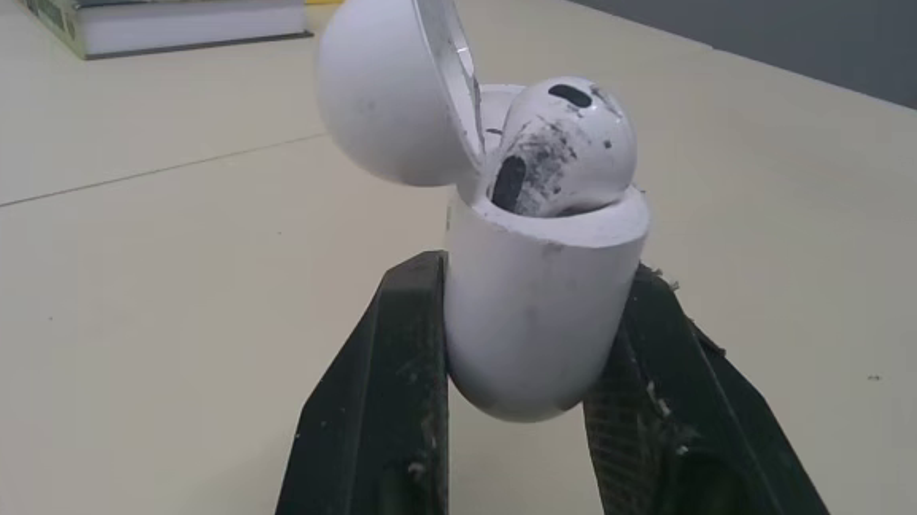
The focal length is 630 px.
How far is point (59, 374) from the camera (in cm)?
17.3
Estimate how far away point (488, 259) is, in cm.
6.3
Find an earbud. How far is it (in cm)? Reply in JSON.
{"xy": [566, 151], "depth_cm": 6.3}
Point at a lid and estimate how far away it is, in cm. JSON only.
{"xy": [398, 83], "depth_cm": 5.8}
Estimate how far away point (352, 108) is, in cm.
6.1
